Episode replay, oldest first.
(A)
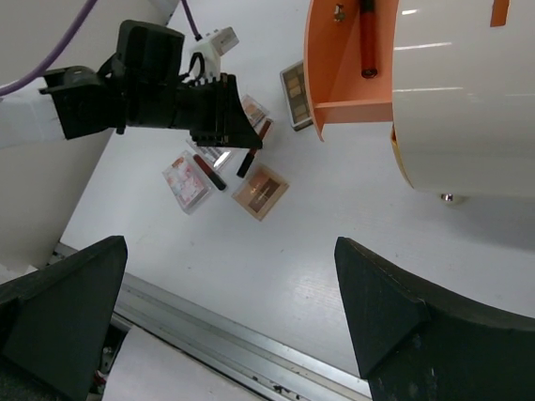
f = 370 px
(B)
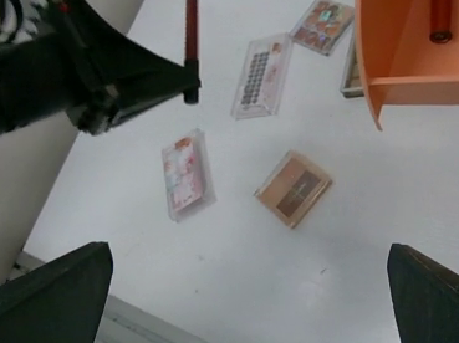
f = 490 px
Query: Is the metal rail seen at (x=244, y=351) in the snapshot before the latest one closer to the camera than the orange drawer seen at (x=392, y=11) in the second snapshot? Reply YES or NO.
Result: NO
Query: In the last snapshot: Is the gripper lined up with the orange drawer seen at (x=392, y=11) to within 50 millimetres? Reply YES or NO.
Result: NO
